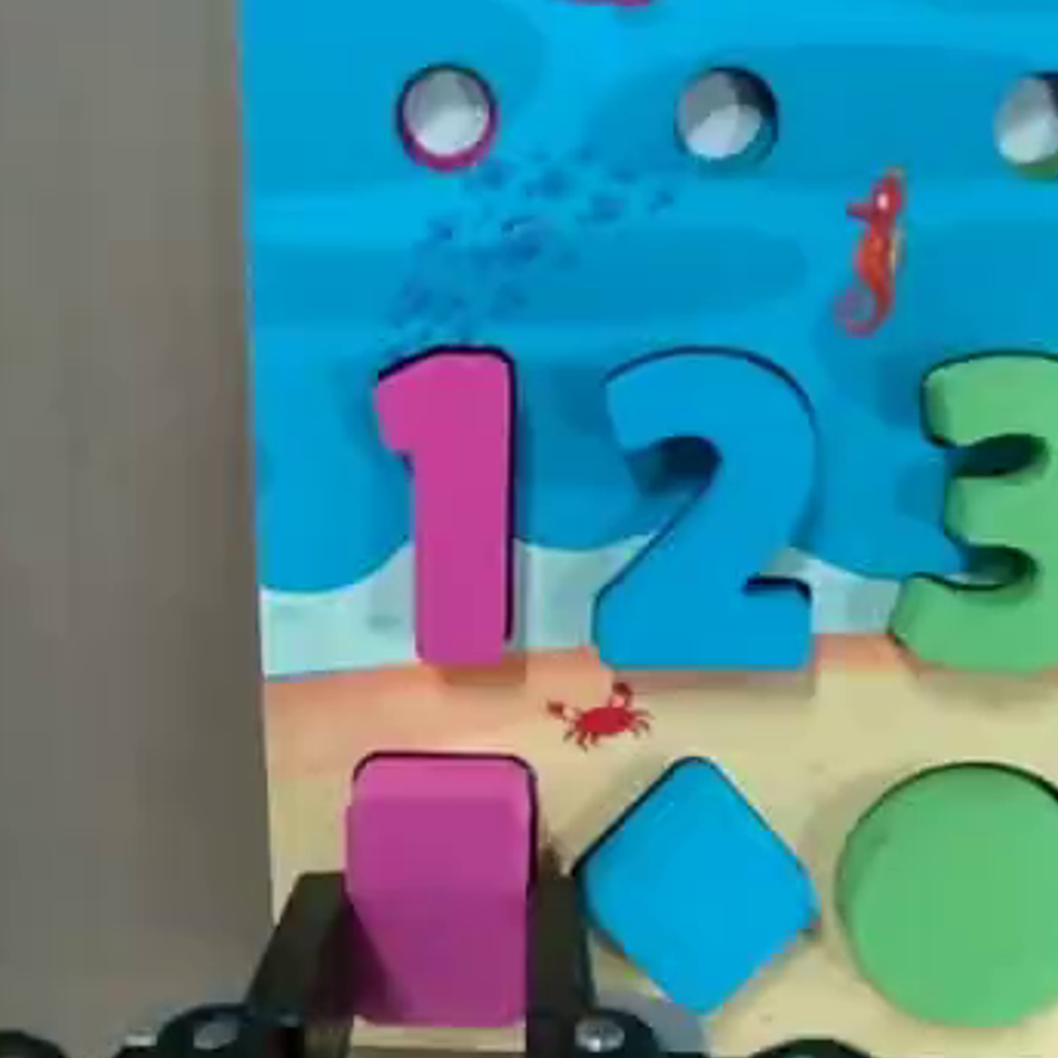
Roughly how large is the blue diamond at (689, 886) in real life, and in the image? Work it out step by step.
Physical size ~ 2.8 cm
Edges: (625, 813), (761, 968)
Apparent size = sqrt((761 - 625)**2 + (968 - 813)**2) = 206 px
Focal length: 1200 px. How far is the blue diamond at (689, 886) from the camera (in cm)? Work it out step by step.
Depth = focal length * physical size / apparent size = 1200 * 2.8 / 206 = 16.3 cm
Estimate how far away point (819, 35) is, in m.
0.14
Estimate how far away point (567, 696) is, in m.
0.16
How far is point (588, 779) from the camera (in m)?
0.16
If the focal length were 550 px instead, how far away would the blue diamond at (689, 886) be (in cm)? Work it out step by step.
Depth = focal length * physical size / apparent size = 550 * 2.8 / 206 = 7.5 cm
